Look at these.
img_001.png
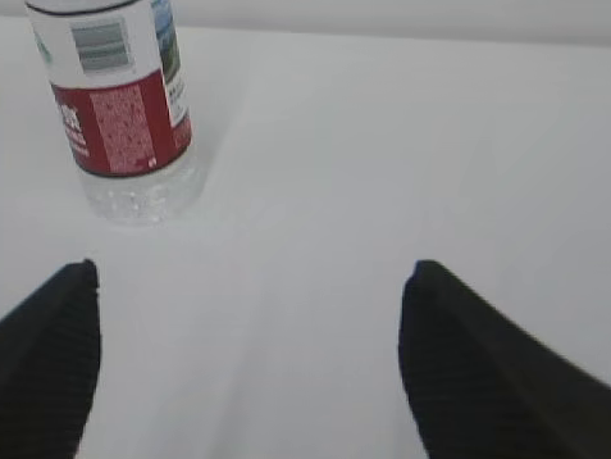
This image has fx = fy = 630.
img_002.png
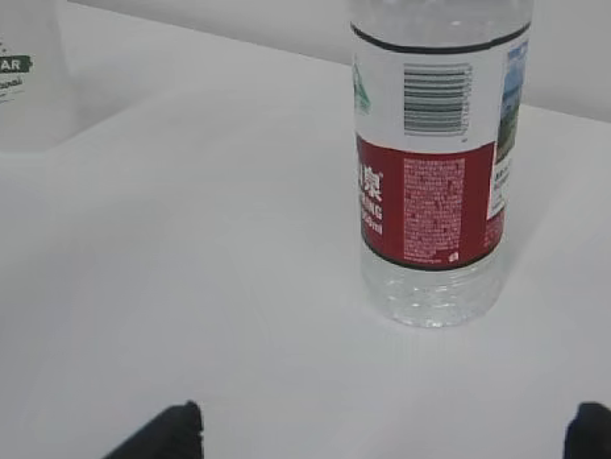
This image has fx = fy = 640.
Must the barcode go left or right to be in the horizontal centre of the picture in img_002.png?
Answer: Left
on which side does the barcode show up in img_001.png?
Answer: Left
